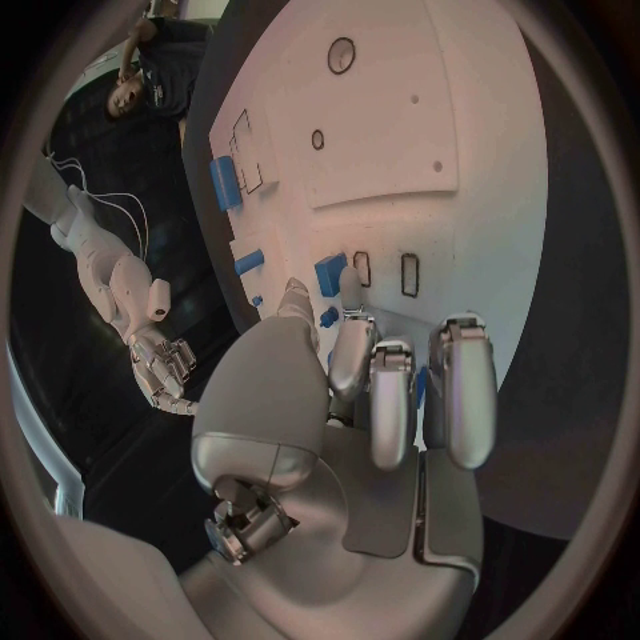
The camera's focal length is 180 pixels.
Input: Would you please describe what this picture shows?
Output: A fisheye view shows a grey and silver robotic hand over a white table with blue pieces and pale boards marked with dark outlines, while another robot arm and a person appear on the left.
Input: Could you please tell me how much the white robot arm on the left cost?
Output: I'm sorry, but the photo doesn't show what the robot arm cost, so I can't tell.
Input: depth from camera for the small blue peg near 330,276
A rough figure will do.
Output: 126 millimetres
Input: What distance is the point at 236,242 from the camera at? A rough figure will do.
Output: 258 millimetres
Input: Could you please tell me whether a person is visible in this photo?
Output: Yes, at the upper left.
